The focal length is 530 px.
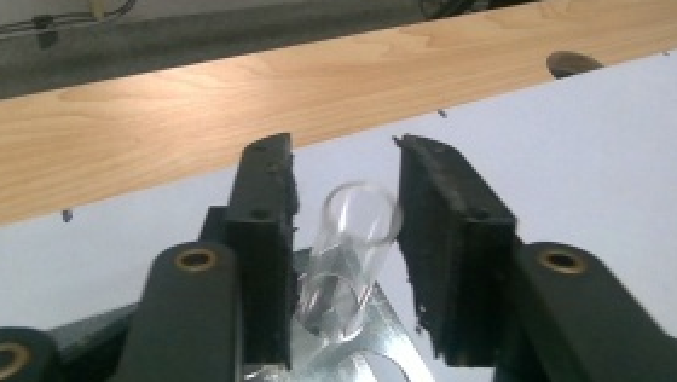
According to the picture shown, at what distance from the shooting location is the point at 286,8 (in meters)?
1.57

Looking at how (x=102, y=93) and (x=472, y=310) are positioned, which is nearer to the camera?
(x=472, y=310)

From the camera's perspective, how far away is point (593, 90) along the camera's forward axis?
13.41 inches

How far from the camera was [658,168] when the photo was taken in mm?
304

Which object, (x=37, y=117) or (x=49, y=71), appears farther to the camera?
(x=49, y=71)

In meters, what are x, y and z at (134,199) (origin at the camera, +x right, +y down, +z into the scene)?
(-0.090, 0.004, 0.223)

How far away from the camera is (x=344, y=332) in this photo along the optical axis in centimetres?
12.0

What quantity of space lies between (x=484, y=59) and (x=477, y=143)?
0.12 m

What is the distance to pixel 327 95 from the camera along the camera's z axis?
1.061 feet

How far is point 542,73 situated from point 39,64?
1.27 m

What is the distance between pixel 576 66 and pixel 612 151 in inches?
4.34

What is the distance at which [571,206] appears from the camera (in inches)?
10.70

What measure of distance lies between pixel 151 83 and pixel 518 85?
0.24 meters

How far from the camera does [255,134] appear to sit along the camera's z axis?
29.1cm

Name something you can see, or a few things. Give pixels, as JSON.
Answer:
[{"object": "clear tube", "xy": [349, 259]}]

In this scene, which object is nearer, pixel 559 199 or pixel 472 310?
pixel 472 310

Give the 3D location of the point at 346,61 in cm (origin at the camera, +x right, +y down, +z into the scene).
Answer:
(0.5, -8.6, 34.8)

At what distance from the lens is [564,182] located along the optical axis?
28.3 cm
